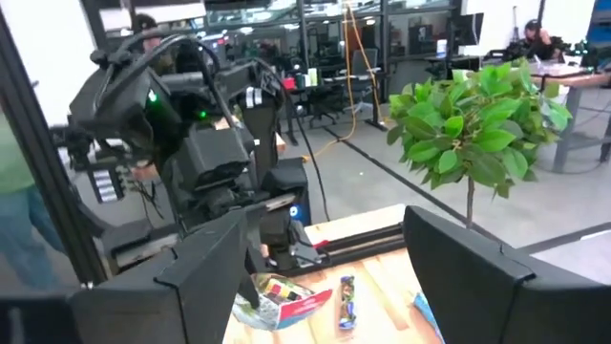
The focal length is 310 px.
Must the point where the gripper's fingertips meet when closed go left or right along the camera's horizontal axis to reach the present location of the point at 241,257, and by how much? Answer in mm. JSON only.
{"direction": "left", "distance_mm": 30}

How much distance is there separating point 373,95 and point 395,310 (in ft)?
15.415

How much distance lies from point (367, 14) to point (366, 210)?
320.0 cm

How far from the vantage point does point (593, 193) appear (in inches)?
95.77

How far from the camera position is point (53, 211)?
517 mm

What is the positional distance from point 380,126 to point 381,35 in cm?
132.0

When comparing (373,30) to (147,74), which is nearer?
(147,74)

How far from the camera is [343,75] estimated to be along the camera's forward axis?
4618mm

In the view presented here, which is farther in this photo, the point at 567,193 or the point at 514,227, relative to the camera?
the point at 567,193

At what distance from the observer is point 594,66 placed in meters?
2.712

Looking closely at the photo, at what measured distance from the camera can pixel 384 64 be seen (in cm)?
467.1

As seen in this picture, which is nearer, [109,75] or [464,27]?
[109,75]

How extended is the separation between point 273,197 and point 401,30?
4924 mm

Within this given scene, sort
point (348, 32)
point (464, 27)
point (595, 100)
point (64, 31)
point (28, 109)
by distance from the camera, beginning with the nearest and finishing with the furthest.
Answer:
point (28, 109)
point (64, 31)
point (595, 100)
point (464, 27)
point (348, 32)

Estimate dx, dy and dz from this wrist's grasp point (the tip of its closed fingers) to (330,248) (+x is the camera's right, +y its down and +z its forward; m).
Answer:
(0.055, 0.174, 0.646)

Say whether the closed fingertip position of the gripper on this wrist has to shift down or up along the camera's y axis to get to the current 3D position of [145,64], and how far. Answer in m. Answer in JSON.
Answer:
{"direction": "up", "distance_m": 0.106}

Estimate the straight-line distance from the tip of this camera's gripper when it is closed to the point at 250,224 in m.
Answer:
0.178

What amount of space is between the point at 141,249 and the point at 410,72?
512.5 cm

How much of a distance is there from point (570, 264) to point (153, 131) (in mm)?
2312

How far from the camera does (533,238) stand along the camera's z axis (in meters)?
2.017

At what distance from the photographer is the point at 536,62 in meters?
3.023

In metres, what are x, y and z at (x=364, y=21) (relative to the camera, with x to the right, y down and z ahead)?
(0.873, -2.137, 4.485)

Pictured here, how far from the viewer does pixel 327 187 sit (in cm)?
304.2

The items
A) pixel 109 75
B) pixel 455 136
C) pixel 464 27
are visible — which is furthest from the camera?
pixel 464 27

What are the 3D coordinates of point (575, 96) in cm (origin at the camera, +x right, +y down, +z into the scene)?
(229.1, -61.9, 260.2)

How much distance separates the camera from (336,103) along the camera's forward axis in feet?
16.491

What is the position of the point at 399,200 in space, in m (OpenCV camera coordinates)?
(0.822, 0.263, 2.676)
